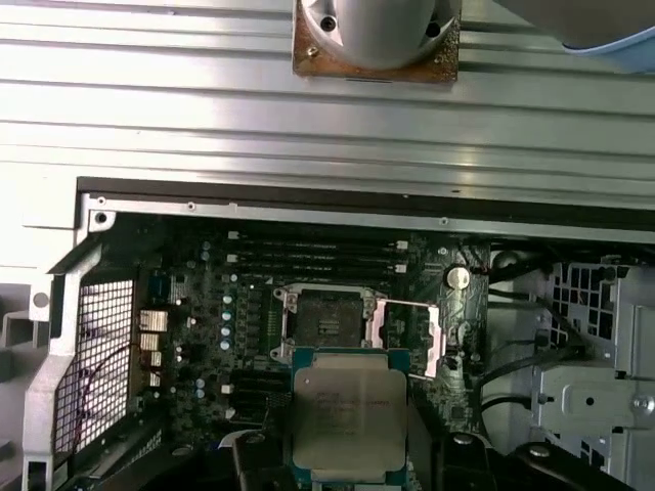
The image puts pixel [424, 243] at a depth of 14.5 inches.
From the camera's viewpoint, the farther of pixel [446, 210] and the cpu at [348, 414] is pixel [446, 210].
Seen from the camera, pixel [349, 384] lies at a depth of 6.0 inches.
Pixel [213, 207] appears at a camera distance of 8.7 inches.
